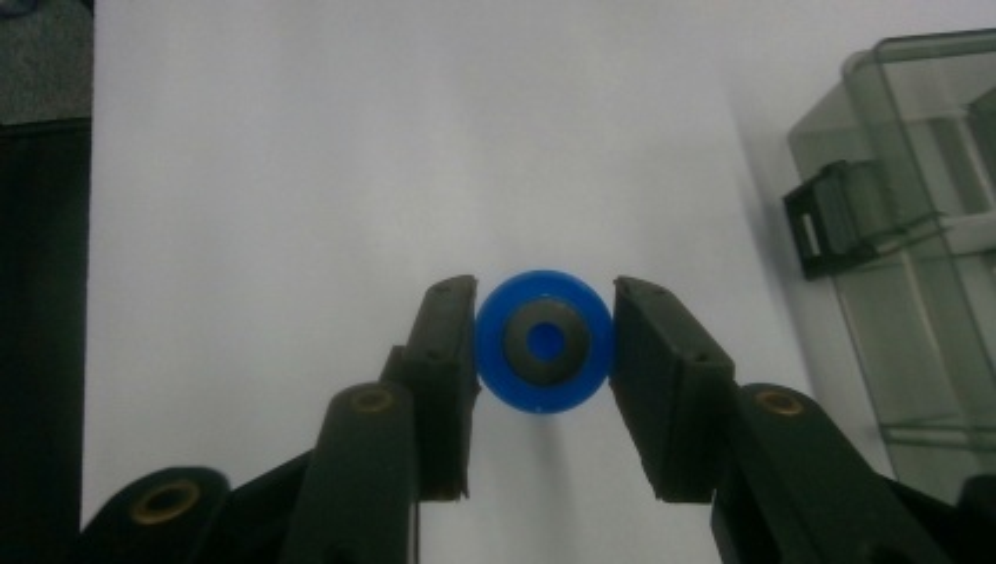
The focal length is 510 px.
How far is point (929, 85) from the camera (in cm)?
14.3
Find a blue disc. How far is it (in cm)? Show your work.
Pixel: (548, 287)
Opposite edges: (543, 271), (543, 412)
Size in pixels = 412 - 271 = 141 px
True size: about 2.4 cm
Depth = focal length * true size / size in pixels = 510 * 2.4 / 141 = 8.7 cm
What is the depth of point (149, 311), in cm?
14.1
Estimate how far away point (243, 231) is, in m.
0.15
